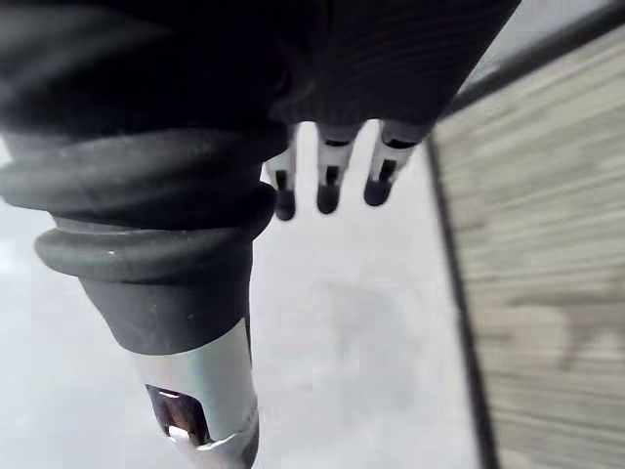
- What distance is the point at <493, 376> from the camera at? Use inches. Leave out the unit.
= 21.3
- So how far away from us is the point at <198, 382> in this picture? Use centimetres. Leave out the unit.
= 6.6
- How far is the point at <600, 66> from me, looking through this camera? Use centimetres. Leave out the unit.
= 45.7
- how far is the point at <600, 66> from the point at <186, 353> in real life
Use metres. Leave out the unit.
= 0.702
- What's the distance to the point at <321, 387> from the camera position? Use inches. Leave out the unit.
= 17.2
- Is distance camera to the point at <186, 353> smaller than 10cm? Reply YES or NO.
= YES
